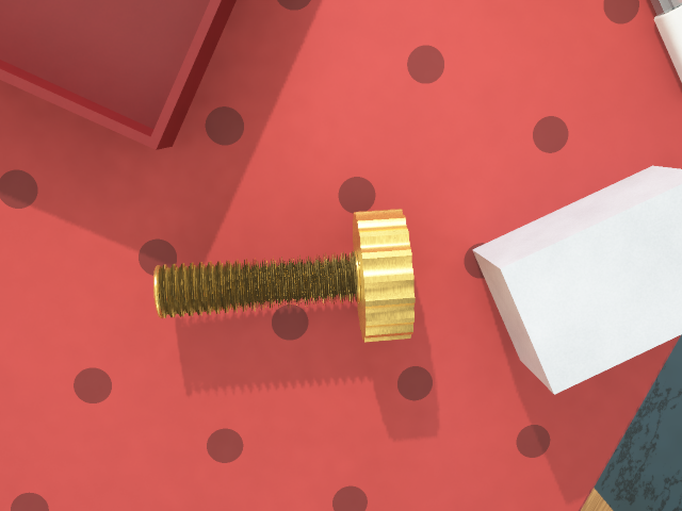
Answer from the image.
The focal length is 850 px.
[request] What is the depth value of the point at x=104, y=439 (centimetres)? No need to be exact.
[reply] 34
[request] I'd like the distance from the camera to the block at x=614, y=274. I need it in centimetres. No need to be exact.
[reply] 30
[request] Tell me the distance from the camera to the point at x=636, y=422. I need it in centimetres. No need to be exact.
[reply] 102
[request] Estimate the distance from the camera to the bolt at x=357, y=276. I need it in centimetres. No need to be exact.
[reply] 30
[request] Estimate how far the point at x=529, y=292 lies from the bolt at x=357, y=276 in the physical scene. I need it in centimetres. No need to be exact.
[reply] 6
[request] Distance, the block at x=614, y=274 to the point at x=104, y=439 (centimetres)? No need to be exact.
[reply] 21
